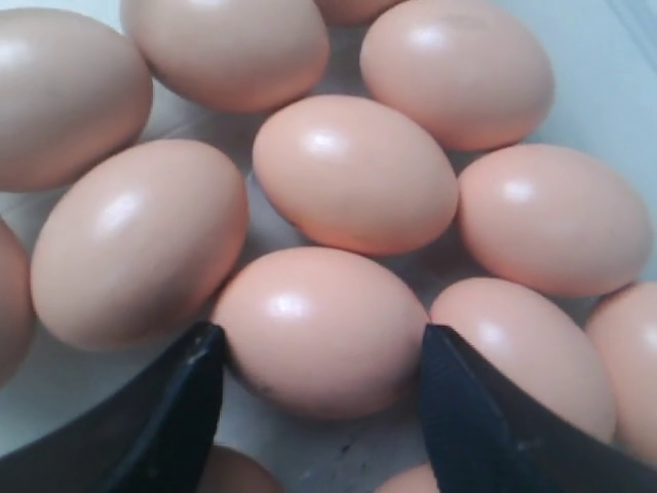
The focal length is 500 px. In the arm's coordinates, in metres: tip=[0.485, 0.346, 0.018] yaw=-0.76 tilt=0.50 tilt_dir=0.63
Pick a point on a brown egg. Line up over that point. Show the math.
Brown egg: pixel (142, 240)
Spot straight below the gripper: (324, 359)
Gap right in the picture ~ -0.040 m
Gap up in the picture ~ 0.026 m
Picture right, in the arm's axes = (cos(yaw), sin(yaw)) = (cos(-0.76), sin(-0.76)) = (0.725, -0.689)
Picture up, in the arm's axes = (-sin(yaw), cos(yaw)) = (0.689, 0.725)
Move = gap right * picture right + gap up * picture up = -0.040 * (0.725, -0.689) + 0.026 * (0.689, 0.725) = (-0.011, 0.046) m
Target = tip + move = (0.485, 0.346) + (-0.011, 0.046) = (0.474, 0.392) m
Length of the move = sqrt((-0.011)**2 + 0.046**2) = 0.047 m
Already lined up (within 0.02 m)? 0.047 >= 0.02, so no
